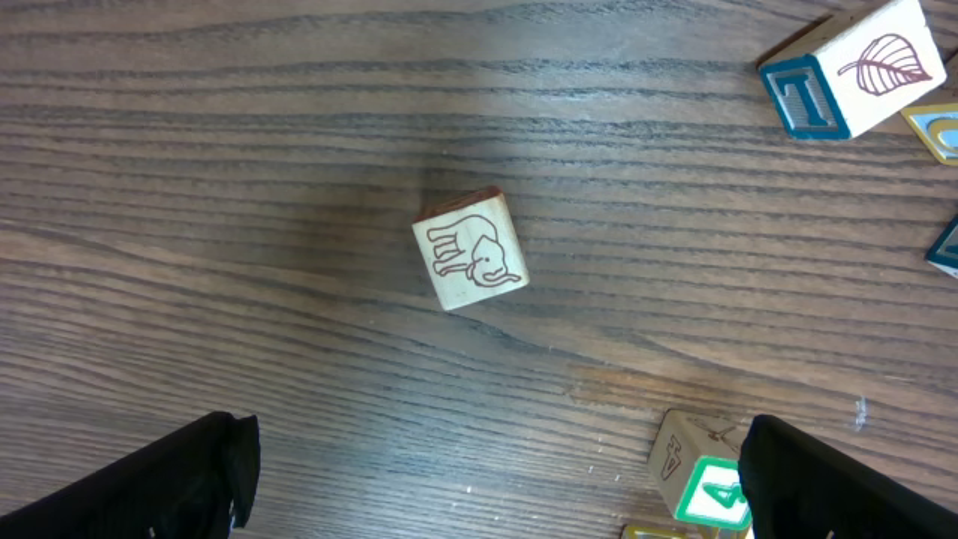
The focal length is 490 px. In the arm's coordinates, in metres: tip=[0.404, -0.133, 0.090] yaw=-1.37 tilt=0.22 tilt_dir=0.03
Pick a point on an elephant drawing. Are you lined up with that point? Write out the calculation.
Elephant drawing: at (467, 255)
Where the gripper would land: (469, 298)
Offset right in the image ≈ -0.001 m
Offset up in the image ≈ 0.024 m
Image right, in the arm's axes = (cos(yaw), sin(yaw)) = (cos(-1.37), sin(-1.37)) = (0.199, -0.980)
Image up, in the arm's axes = (-sin(yaw), cos(yaw)) = (0.980, 0.199)
Move = offset right · image right + offset up · image up = -0.001 · (0.199, -0.980) + 0.024 · (0.980, 0.199) = (0.023, 0.006) m
New position = tip + move = (0.404, -0.133) + (0.023, 0.006) = (0.427, -0.127) m
Length of the move = √(0.023² + 0.006²) = 0.024 m
Lined up (within 0.02 m)? 0.024 ≥ 0.02, so no
